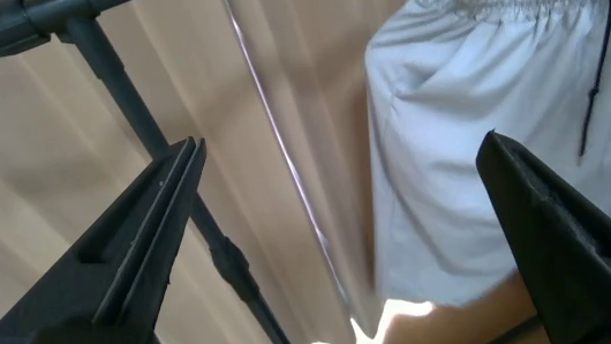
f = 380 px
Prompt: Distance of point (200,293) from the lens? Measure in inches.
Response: 31.9 in.

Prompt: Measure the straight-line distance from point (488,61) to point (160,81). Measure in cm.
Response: 43.8 cm.

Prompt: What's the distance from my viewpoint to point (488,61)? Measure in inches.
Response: 16.2 in.

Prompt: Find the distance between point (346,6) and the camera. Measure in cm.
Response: 58.8 cm.

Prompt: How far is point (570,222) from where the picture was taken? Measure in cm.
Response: 11.4 cm.

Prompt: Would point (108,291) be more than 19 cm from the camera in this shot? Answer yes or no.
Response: No.

